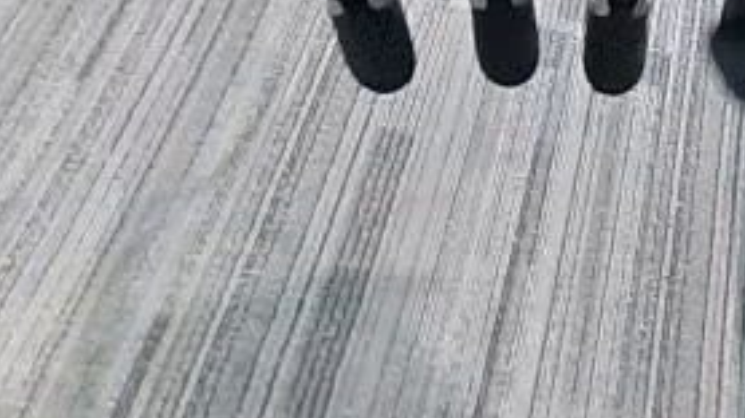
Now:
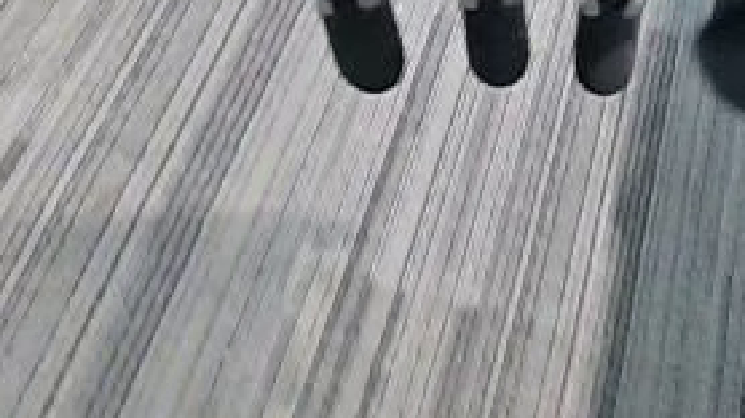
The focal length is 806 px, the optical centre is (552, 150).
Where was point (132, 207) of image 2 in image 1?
[268, 370]
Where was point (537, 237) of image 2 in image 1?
[662, 357]
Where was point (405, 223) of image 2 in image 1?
[528, 358]
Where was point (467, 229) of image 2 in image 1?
[590, 357]
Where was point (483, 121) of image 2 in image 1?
[595, 241]
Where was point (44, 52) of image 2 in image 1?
[176, 225]
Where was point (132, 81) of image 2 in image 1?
[257, 244]
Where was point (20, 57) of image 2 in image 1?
[155, 233]
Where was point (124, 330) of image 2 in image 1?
out of view
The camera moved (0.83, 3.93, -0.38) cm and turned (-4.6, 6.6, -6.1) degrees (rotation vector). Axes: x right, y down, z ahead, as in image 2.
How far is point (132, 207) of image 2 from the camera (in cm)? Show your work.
Same point in image 1: (268, 370)
Lens distortion: small
With the camera's turn undone = (268, 370) rotated by (4.6, -6.6, 6.1) degrees = (145, 274)
Disparity in y = 274 − 207 = 67 px
Pixels from centre = 274 − 150 = 124 px
Depth = (focal length × move down − pixels from centre × move ahead) / disparity = (806 × 3.93 − 124 × (-0.38)) / 67 = (3167.58 − (-47.12)) / 67 = 3214.7 / 67 = 48.0 cm
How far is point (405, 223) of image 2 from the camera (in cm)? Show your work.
Same point in image 1: (528, 358)
Lens distortion: small
With the camera's turn undone = (528, 358) rotated by (4.6, -6.6, 6.1) degrees = (417, 284)
Disparity in y = 284 − 223 = 61 px
Pixels from centre = 284 − 150 = 134 px
Depth = (focal length × move down − pixels from centre × move ahead) / disparity = (806 × 3.93 − 134 × (-0.38)) / 61 = (3167.58 − (-50.92)) / 61 = 3218.5 / 61 = 52.8 cm
